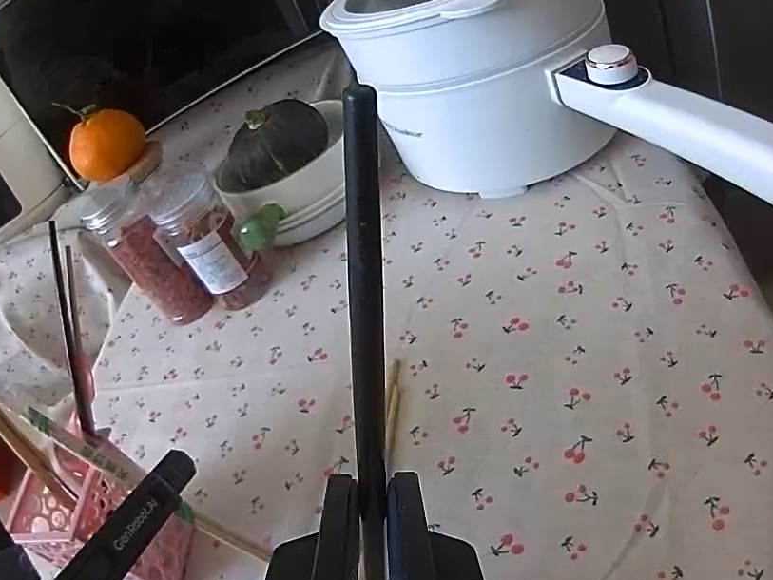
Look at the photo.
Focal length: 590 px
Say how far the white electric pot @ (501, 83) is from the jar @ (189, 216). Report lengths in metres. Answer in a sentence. The jar @ (189, 216) lies at a distance from the white electric pot @ (501, 83) of about 0.262 m.
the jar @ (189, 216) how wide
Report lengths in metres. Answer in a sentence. A gripper closing on the jar @ (189, 216) needs an opening of about 0.053 m.
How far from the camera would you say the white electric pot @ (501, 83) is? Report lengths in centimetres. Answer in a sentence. The distance from the camera to the white electric pot @ (501, 83) is 38.1 cm.
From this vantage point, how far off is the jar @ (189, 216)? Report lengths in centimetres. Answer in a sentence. The jar @ (189, 216) lies at roughly 45.0 cm from the camera.
